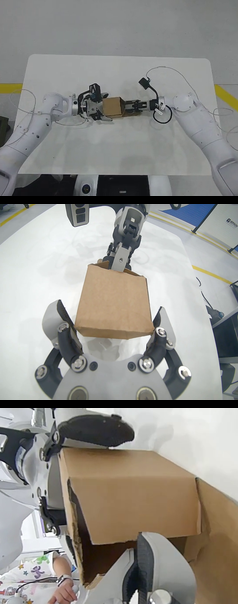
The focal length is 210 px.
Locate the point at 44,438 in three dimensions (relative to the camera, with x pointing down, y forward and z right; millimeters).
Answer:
(-62, 218, -69)

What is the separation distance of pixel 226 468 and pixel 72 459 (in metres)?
0.098

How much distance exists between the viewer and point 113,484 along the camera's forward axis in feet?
0.413

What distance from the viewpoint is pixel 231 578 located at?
103 millimetres

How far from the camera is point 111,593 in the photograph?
0.092 m

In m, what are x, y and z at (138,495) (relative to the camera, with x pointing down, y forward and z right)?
(-0.007, 0.128, 0.011)

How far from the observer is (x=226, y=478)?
0.110 m

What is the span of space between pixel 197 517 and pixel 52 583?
35.10 inches

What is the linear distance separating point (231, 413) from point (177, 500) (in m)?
0.054

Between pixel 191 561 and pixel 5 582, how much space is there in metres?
0.958

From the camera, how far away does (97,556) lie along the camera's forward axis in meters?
0.170

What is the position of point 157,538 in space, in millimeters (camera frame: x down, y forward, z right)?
(16, 105, 19)

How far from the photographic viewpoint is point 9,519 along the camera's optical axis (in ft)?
1.483

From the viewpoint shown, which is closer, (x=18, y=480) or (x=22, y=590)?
(x=18, y=480)

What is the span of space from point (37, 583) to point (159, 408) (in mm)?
900

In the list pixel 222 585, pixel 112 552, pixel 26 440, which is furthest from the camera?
pixel 26 440

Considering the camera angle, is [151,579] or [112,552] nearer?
[151,579]

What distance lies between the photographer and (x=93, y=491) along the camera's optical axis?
4.87 inches

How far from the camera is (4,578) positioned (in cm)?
90.2

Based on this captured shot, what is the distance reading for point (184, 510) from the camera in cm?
13.2

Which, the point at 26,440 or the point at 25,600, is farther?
the point at 25,600

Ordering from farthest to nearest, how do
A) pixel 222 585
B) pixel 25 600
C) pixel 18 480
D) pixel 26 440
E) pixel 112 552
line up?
pixel 25 600 → pixel 18 480 → pixel 26 440 → pixel 112 552 → pixel 222 585

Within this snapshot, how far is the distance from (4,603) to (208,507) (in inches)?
37.85
